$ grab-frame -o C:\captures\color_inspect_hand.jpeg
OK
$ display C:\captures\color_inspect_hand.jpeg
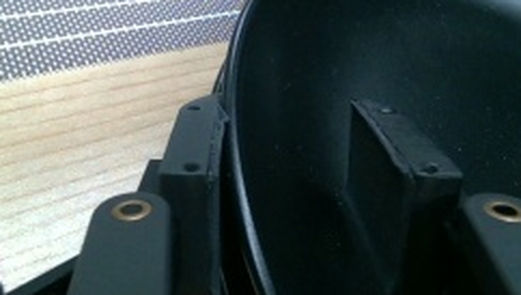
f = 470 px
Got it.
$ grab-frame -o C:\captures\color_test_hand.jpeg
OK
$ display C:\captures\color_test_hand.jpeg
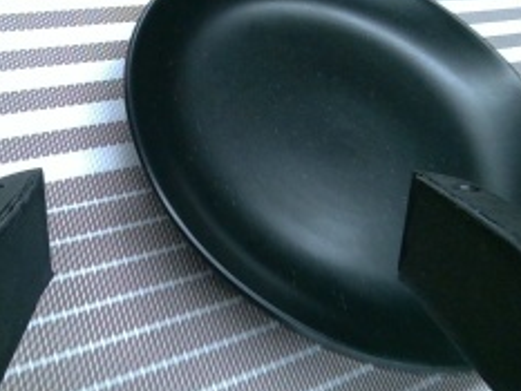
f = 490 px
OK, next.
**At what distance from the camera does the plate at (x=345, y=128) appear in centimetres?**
24.3 centimetres

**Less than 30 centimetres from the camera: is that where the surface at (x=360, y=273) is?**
yes

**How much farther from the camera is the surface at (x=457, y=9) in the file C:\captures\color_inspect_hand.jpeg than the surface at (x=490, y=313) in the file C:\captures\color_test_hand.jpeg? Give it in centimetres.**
10.8 centimetres

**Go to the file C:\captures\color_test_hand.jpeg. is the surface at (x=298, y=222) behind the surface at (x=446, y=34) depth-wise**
no

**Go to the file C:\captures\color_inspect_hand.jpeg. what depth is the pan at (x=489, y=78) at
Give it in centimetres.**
18.8 centimetres

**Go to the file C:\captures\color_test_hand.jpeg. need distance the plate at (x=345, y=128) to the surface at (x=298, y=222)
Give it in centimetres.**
6.0 centimetres

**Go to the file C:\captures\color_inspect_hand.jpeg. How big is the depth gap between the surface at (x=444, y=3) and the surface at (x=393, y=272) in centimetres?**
10.6 centimetres

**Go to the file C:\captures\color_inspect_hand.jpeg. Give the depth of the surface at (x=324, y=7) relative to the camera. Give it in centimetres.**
16.2 centimetres

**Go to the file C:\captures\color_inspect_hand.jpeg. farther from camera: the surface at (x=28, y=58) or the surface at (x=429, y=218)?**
the surface at (x=28, y=58)

